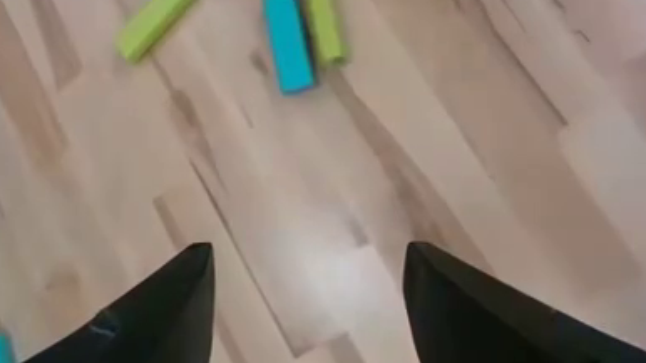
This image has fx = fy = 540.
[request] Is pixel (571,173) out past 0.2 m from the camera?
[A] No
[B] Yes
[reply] [B] Yes
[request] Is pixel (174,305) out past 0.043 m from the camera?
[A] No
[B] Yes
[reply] [B] Yes
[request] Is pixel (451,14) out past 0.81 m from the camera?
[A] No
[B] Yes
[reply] [A] No
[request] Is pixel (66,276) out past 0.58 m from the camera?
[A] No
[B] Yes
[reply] [A] No
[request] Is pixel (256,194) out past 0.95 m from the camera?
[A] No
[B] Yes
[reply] [A] No
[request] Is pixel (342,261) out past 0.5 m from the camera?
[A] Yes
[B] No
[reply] [B] No
